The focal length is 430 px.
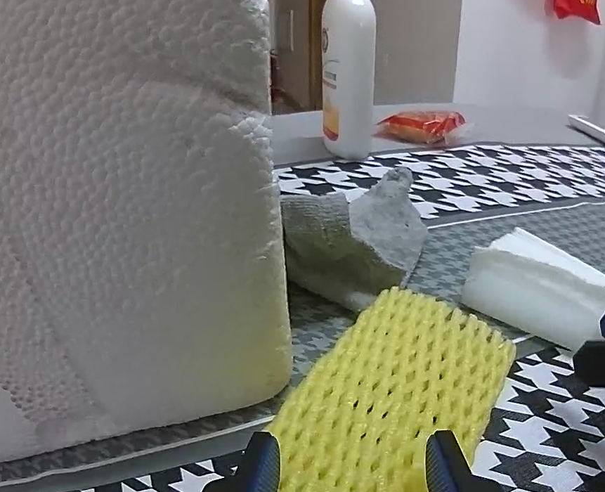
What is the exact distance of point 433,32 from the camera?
1387 millimetres

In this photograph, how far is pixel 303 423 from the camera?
0.456 ft

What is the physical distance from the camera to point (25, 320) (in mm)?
109

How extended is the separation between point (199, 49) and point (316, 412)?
118 mm

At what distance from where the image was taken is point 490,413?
0.148 metres

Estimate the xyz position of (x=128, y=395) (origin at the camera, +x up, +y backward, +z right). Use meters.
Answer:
(-0.049, -0.136, -0.062)

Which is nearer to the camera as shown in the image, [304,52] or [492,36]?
[492,36]

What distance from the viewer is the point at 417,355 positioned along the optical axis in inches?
6.19

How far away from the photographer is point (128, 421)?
143mm

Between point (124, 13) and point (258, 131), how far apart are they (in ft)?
0.151

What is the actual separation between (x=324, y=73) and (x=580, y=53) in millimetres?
1605

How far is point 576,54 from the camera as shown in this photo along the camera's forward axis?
1.354 meters

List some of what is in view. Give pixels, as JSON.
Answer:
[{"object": "yellow foam net", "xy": [391, 425]}]

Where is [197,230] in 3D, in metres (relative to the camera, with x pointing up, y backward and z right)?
(0.005, -0.114, -0.028)

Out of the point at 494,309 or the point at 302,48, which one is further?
the point at 302,48

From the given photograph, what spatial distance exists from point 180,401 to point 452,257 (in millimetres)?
168

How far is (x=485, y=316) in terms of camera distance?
196mm
